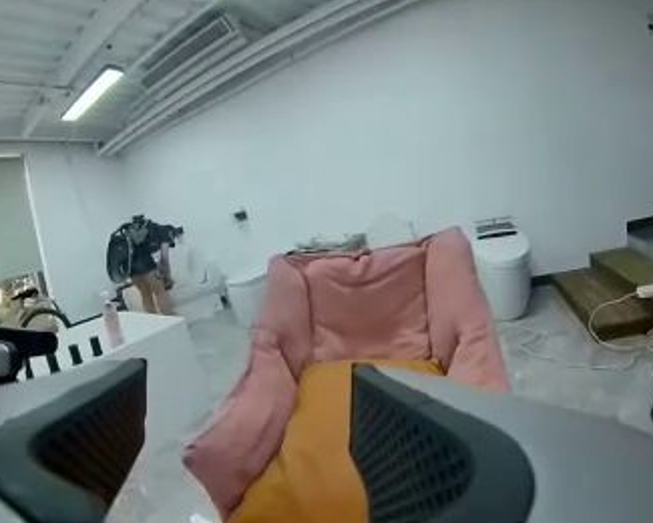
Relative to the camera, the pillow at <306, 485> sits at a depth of 0.5 meters.
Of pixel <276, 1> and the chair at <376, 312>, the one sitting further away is pixel <276, 1>.
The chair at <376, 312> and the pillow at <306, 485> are 0.5 meters apart.
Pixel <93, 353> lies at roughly 1.0 meters from the camera.
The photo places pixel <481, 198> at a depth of 2.4 meters.
